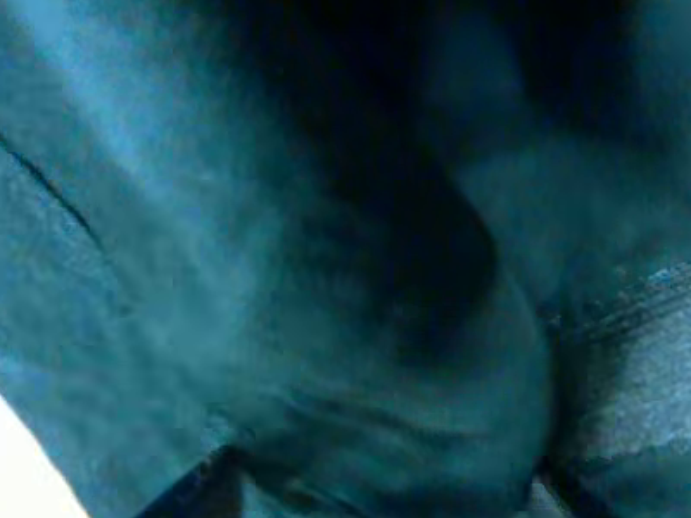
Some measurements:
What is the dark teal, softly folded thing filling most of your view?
Some fabric, possibly a garment

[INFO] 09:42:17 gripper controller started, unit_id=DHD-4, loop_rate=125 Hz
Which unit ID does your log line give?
The log gives the unit ID as DHD-4.

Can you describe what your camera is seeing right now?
I see a blurry close-up of dark blue-green fabric with folds, deep shadows and some stitching on the right, plus a bright white patch in the lower left corner.

Please report the distance between the lens and the point at pixel 187,218. (in inches) Reply in plain English.
4.2 in, roughly.

